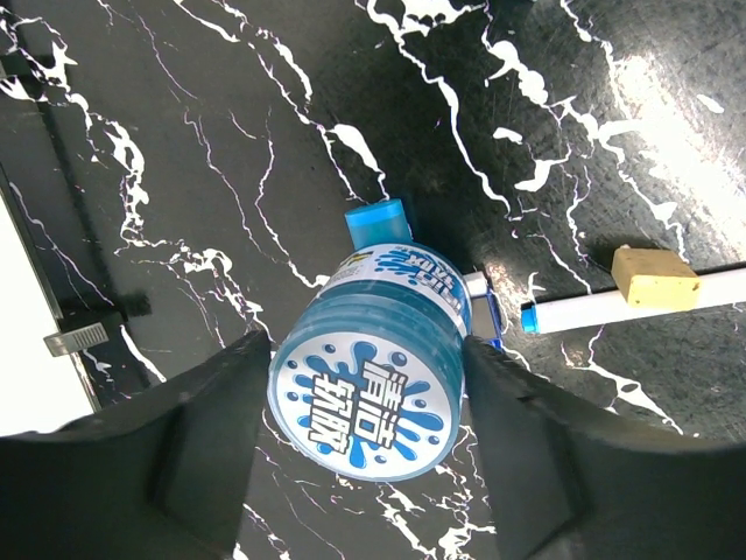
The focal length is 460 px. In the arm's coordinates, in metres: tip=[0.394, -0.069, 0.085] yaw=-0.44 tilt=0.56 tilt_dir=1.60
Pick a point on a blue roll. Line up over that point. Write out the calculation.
Blue roll: at (372, 403)
Going straight down, the gripper lands at: (368, 343)
Offset right in the picture ≈ 0.006 m
Offset up in the picture ≈ -0.012 m
Picture right, in the arm's axes = (cos(yaw), sin(yaw)) = (cos(-0.44), sin(-0.44)) = (0.905, -0.426)
Picture up, in the arm's axes = (-sin(yaw), cos(yaw)) = (0.426, 0.905)
Move = offset right × picture right + offset up × picture up = 0.006 × (0.905, -0.426) + (-0.012) × (0.426, 0.905) = (0.000, -0.013) m
New position = tip + move = (0.394, -0.069) + (0.000, -0.013) = (0.394, -0.082) m
Distance to move = √(0.000² + (-0.013)²) = 0.013 m
Lined up to begin with (within 0.02 m)? 0.013 < 0.02, so yes
